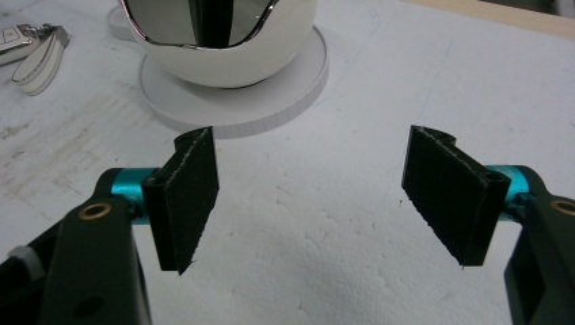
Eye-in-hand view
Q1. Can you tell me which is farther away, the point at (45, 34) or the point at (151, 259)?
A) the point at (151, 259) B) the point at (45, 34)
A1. B)

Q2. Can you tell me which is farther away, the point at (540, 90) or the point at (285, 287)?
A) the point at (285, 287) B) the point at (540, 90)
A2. B)

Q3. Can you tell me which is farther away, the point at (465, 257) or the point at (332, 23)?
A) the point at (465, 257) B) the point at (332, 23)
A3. B)

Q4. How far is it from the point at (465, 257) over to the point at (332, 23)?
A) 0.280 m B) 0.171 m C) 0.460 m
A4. A)

